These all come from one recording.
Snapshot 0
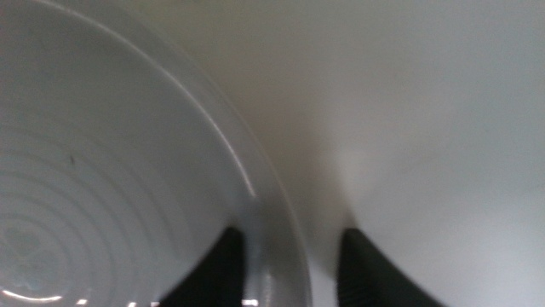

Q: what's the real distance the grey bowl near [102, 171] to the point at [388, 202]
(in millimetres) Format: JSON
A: {"value_mm": 88}
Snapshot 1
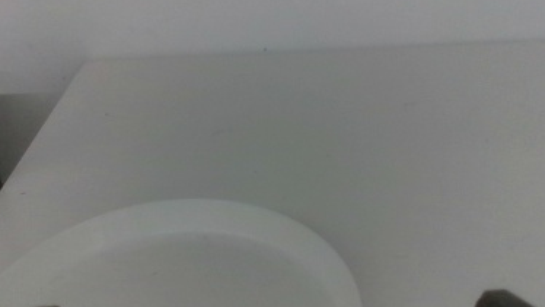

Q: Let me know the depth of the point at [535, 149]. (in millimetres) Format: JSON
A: {"value_mm": 461}
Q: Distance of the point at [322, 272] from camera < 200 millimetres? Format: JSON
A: {"value": false}
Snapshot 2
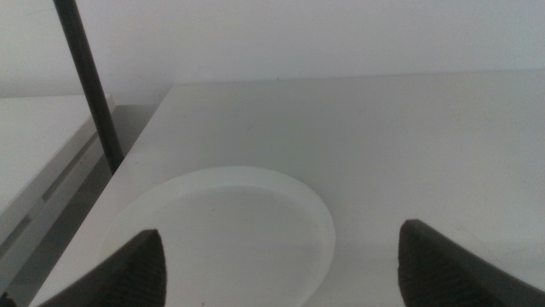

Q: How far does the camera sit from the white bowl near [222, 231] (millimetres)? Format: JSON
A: {"value_mm": 339}
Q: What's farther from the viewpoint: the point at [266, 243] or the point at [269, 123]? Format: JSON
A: {"value": "point at [269, 123]"}
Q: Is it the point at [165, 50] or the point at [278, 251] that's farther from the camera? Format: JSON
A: {"value": "point at [165, 50]"}
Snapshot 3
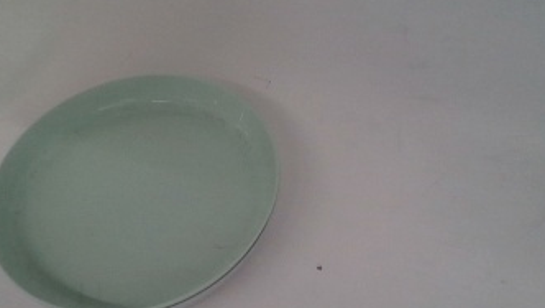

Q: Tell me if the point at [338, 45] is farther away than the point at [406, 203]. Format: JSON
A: {"value": true}
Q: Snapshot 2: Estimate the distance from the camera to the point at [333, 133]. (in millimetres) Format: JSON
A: {"value_mm": 478}
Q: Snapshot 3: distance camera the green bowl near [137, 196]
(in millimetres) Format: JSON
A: {"value_mm": 479}
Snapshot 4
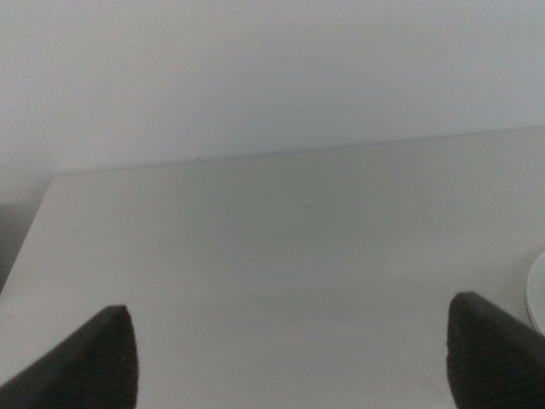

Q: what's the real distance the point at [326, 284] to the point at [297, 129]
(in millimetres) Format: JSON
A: {"value_mm": 236}
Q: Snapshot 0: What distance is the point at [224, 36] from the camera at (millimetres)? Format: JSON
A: {"value_mm": 108}
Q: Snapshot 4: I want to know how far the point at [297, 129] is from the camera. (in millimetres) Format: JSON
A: {"value_mm": 625}
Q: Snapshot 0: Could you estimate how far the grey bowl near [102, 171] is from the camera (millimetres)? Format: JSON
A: {"value_mm": 118}
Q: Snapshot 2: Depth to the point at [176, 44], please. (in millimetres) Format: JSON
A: {"value_mm": 605}
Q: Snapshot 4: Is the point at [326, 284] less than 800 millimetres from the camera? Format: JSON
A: {"value": true}
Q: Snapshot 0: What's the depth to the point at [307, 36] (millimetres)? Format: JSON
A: {"value_mm": 106}
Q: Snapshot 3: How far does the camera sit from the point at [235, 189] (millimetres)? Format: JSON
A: {"value_mm": 475}
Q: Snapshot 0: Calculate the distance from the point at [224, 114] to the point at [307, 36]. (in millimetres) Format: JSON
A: {"value_mm": 33}
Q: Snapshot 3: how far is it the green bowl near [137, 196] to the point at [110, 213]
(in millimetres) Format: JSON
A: {"value_mm": 20}
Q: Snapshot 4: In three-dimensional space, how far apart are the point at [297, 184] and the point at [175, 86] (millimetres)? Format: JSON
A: {"value_mm": 177}
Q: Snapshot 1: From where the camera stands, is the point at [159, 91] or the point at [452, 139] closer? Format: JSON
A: {"value": "point at [452, 139]"}
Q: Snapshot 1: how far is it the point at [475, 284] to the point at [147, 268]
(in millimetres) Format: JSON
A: {"value_mm": 177}
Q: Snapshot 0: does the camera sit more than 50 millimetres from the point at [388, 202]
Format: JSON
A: {"value": true}
